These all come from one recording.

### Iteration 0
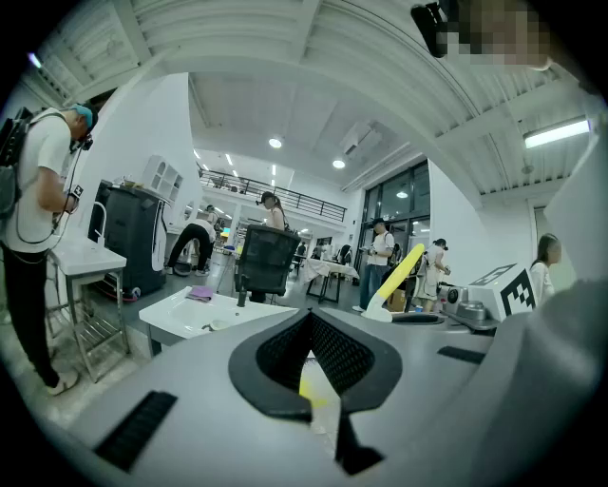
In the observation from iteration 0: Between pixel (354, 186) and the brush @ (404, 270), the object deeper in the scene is pixel (354, 186).
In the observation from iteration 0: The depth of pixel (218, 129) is 4.5 m.

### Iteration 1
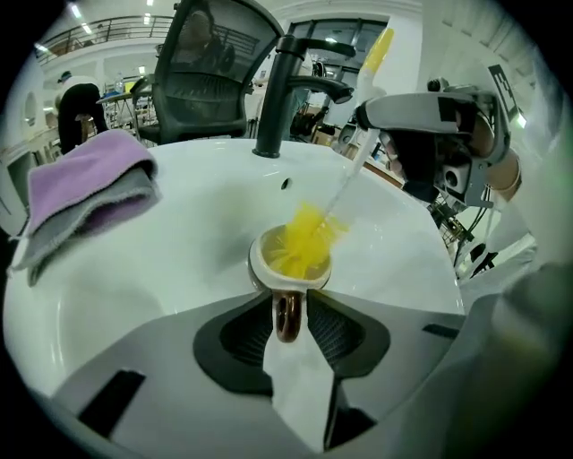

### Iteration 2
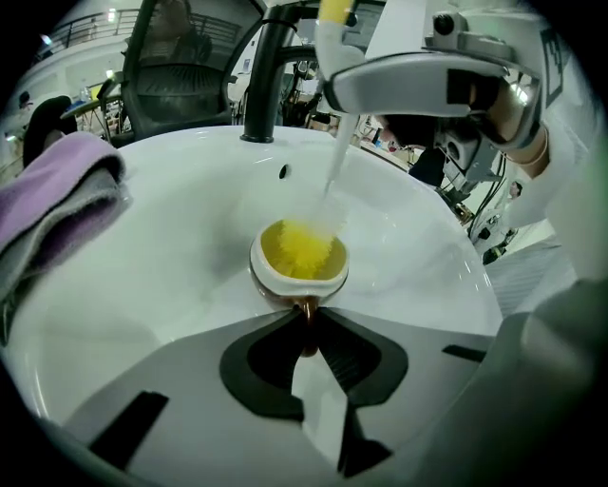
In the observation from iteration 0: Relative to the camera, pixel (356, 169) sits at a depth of 6.1 m.
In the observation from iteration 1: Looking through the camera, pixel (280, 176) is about 0.2 m away.
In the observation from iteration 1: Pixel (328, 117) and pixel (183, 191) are 4.2 m apart.
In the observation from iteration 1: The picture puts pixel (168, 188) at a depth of 0.1 m.
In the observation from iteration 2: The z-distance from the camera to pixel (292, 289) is 0.1 m.
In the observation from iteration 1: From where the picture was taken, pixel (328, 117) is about 2.9 m away.
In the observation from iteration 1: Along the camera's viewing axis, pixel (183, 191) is 0.1 m out.
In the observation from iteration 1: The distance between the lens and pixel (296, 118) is 2.7 m.
